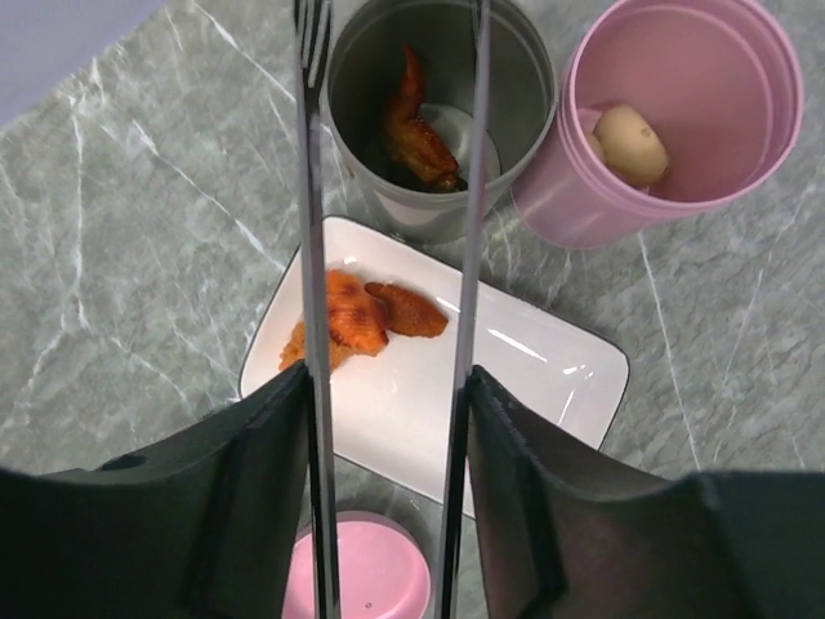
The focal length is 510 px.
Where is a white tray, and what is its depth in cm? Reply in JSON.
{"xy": [562, 370], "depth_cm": 37.2}
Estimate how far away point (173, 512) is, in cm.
6.1
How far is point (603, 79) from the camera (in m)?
0.307
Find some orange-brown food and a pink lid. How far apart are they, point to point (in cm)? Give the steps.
Orange-brown food: at (414, 316), depth ≈ 36.0 cm
Pink lid: at (384, 574), depth ≈ 37.9 cm
Difference in the image plane ≈ 19.6 cm
Depth difference = 37.9 - 36.0 = 1.9 cm
Straight-line distance = √(difference in the image plane² + depth difference²) = √(19.6² + 1.9²) = 19.7 cm
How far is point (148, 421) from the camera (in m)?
0.385
